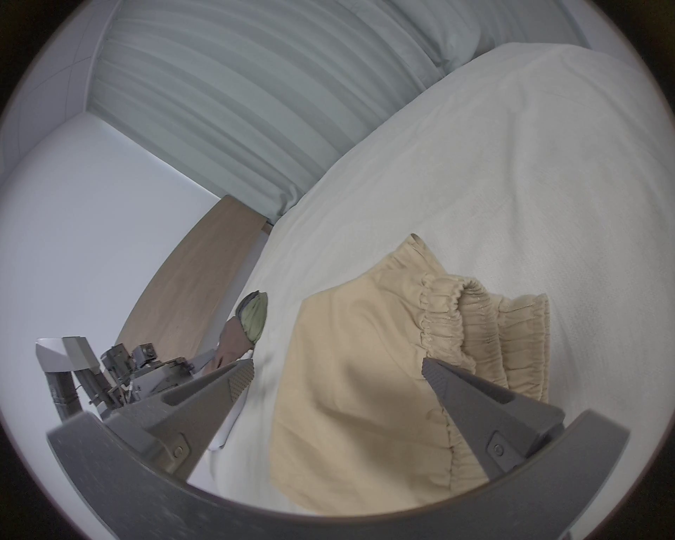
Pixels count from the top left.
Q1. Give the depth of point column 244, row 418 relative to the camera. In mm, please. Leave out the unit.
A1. 288

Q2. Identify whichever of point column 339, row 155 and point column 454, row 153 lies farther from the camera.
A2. point column 339, row 155

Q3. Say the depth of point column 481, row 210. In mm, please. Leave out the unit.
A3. 149

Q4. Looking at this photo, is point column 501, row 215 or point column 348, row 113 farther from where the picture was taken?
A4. point column 348, row 113

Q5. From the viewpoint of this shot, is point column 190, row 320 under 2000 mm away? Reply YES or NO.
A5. YES.

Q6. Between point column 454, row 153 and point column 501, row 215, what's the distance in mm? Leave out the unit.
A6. 173

